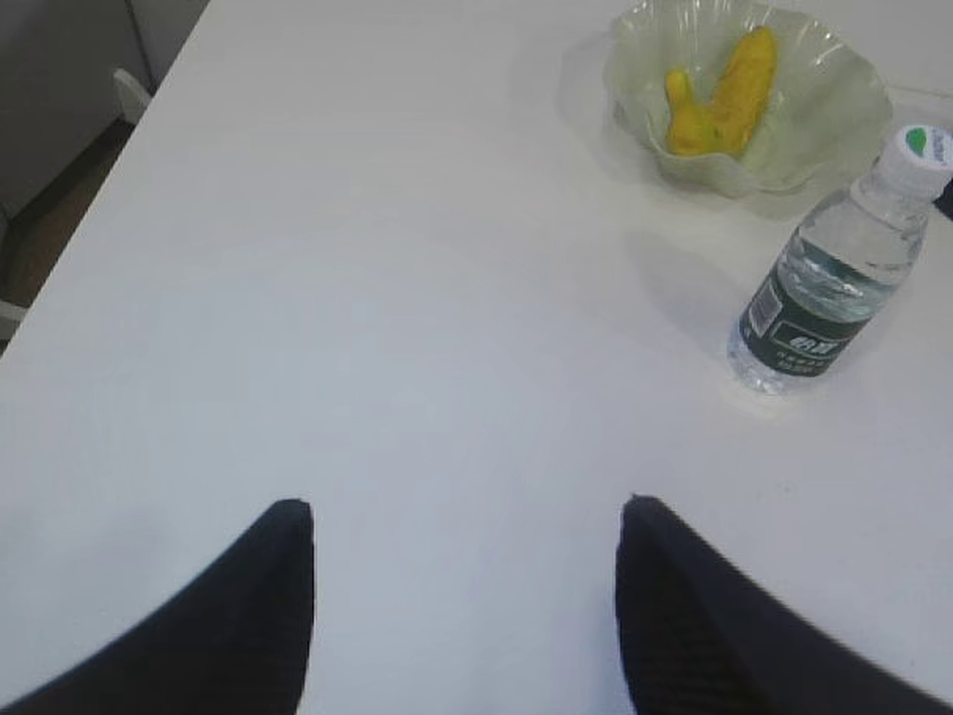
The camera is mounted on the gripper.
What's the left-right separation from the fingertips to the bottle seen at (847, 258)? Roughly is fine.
Something like 19 cm right.
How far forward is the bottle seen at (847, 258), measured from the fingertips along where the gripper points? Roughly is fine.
Looks like 28 cm.
